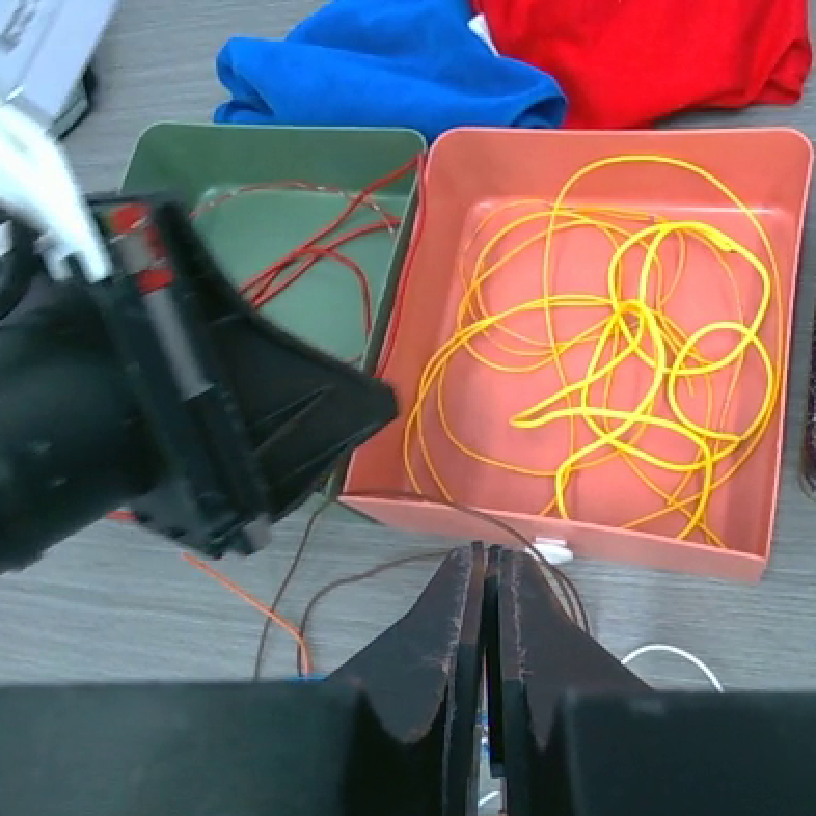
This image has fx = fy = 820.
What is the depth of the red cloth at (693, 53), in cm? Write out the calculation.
Actual size ≈ 15.8 cm
Endpoints: (505, 53), (810, 53)
Apparent size = 810 - 505 = 305 px
Distance = focal length · actual size / apparent size = 820 · 15.8 / 305 = 42.5 cm
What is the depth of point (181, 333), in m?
0.203
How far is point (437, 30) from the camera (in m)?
0.428
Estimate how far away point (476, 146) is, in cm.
41.1
